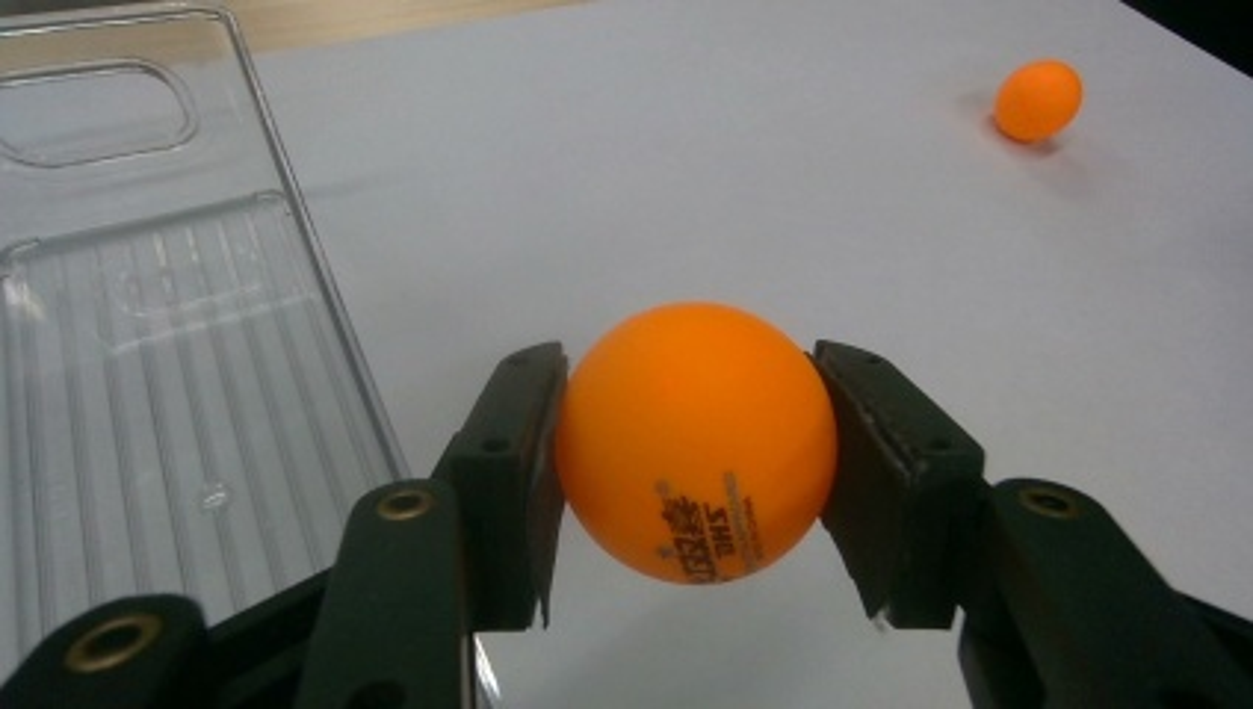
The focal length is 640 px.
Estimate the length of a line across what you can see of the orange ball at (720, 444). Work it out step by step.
Physical size ≈ 3.7 cm
Edges: (557, 444), (834, 444)
Apparent size = 834 - 557 = 277 px
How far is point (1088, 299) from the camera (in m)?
0.286
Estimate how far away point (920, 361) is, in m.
0.252
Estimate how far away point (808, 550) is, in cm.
20.1
